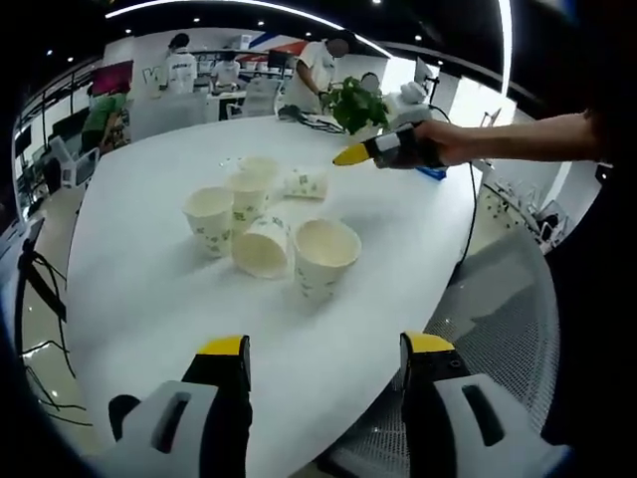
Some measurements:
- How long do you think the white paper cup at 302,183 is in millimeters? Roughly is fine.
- 86 mm
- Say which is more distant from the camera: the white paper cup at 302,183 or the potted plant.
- the potted plant
